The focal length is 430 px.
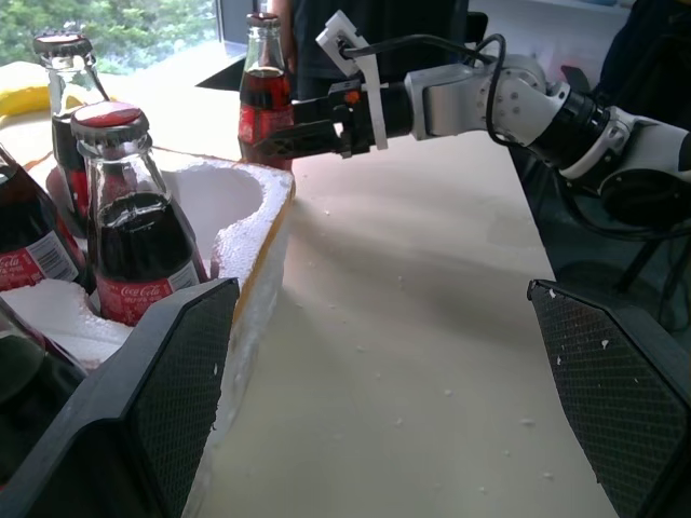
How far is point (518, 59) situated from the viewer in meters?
0.330

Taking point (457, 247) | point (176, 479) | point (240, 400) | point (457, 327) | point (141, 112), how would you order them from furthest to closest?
point (457, 247) → point (457, 327) → point (240, 400) → point (141, 112) → point (176, 479)

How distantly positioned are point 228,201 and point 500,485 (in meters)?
0.238

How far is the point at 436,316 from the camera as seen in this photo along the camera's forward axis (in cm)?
33.4

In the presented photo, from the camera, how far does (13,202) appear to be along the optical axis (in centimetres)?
19.7

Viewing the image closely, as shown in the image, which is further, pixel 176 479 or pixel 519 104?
pixel 519 104

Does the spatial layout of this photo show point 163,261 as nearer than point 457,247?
Yes

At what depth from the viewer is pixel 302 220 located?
1.349ft

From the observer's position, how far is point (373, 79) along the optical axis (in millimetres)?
340

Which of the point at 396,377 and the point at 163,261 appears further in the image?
the point at 396,377

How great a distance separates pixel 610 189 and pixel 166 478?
378mm

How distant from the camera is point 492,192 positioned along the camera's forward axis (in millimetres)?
491

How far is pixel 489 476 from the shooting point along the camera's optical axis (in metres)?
0.242

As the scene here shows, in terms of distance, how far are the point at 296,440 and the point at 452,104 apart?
275 millimetres

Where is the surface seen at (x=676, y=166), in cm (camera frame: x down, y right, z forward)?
(-7.1, 24.7, 31.3)

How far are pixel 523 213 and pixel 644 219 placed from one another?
131 millimetres

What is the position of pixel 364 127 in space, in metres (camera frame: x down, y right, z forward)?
(-0.112, 0.016, 0.358)

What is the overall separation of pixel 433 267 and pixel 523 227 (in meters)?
0.129

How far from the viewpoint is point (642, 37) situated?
38.74 inches

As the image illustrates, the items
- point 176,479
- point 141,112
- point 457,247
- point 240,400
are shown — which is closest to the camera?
point 176,479

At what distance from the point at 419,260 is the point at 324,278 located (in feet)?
0.295

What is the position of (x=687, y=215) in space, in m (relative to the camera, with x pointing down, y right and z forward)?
(-0.036, 0.267, 0.328)

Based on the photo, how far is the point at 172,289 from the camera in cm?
19.9
